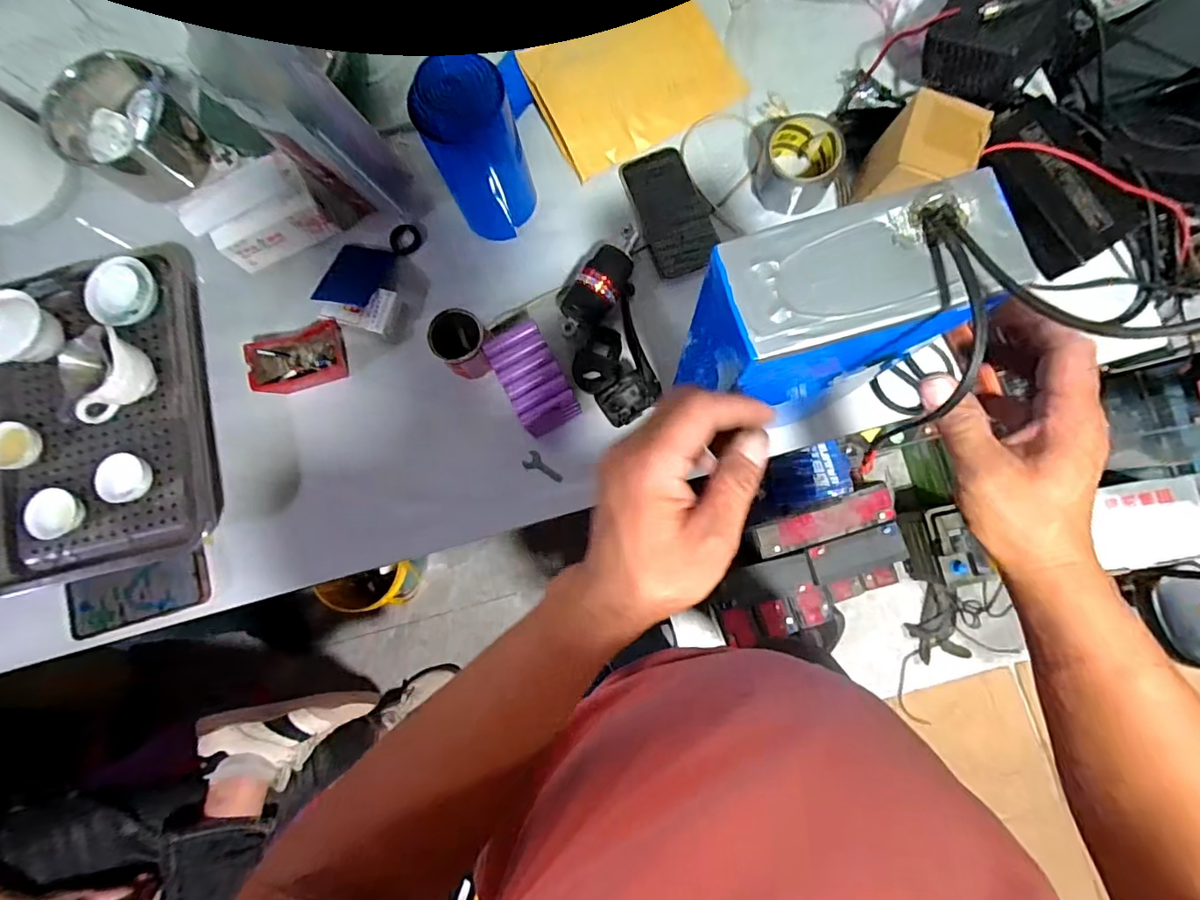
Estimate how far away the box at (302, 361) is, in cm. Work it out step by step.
Edges: (247, 374), (346, 348)
Physical size across the view ≈ 12.6 cm
Size in the image = √((346 − 247)² + (374 − 348)²) = 102 px
Focal length ≈ 530 px
Distance from the camera = focal length × physical size ÷ size in the image = 530 × 12.6 ÷ 102 = 65.5 cm
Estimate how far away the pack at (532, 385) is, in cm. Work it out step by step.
Edges: (500, 329), (555, 429)
Physical size across the view ≈ 13.1 cm
Size in the image = √((555 − 500)² + (429 − 329)²) = 114 px
Distance from the camera = focal length × physical size ÷ size in the image = 530 × 13.1 ÷ 114 = 60.9 cm
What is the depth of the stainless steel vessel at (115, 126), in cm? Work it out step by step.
Edges: (48, 87), (211, 169)
Physical size across the view ≈ 23.7 cm
Size in the image = √((211 − 48)² + (169 − 87)²) = 182 px
Distance from the camera = focal length × physical size ÷ size in the image = 530 × 23.7 ÷ 182 = 69.0 cm
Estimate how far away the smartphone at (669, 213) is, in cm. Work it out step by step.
Edges: (649, 153), (692, 273)
Physical size across the view ≈ 16.1 cm
Size in the image = √((692 − 649)² + (273 − 153)²) = 127 px
Distance from the camera = focal length × physical size ÷ size in the image = 530 × 16.1 ÷ 127 = 67.2 cm
